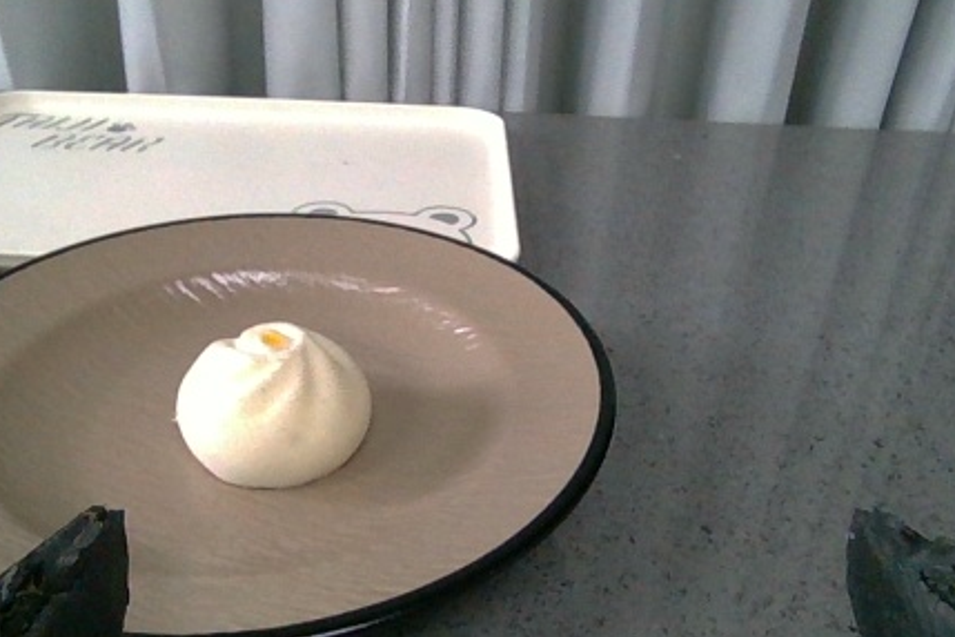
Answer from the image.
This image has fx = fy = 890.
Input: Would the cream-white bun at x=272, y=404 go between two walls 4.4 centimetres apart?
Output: No
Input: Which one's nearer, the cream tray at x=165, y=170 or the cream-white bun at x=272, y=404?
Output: The cream-white bun
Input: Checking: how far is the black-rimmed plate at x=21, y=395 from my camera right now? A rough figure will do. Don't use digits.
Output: Twenty-nine centimetres
